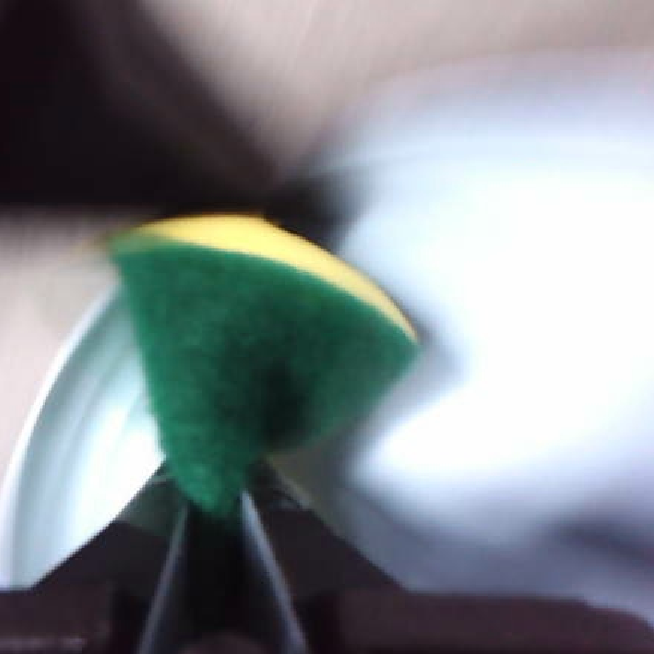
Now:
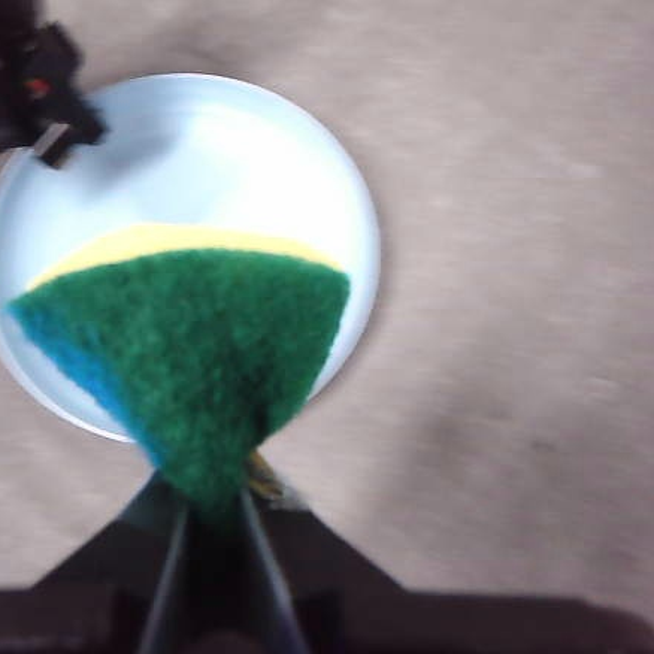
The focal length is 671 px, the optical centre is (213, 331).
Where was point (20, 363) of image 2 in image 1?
hidden
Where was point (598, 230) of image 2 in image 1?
out of view
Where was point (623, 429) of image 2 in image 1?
out of view
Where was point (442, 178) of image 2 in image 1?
out of view
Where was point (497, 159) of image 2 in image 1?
out of view
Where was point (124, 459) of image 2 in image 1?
hidden
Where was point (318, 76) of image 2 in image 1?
out of view
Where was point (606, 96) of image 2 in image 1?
out of view
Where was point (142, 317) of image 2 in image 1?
moved
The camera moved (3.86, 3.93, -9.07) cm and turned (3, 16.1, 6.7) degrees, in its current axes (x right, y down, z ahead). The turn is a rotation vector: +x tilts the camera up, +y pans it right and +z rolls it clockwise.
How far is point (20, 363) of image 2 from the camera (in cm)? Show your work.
Same point in image 1: hidden, so can't triangulate
Estimated depth ≈ 32.7 cm
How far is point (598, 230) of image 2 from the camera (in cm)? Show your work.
Same point in image 1: out of view, so can't triangulate
Estimated depth ≈ 37.2 cm
